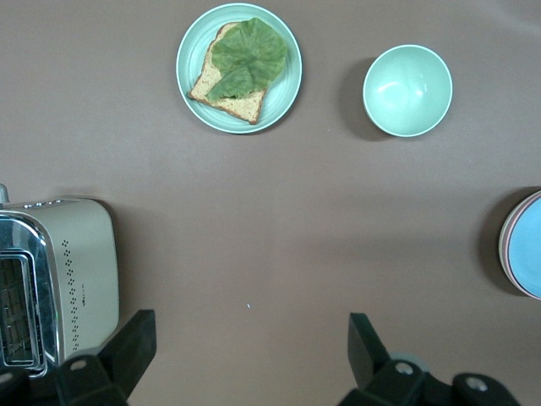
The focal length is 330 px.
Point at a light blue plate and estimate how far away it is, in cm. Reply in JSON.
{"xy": [282, 92], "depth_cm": 53.2}
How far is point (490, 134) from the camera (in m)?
0.549
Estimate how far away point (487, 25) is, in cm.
52.9
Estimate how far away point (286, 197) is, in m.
0.562
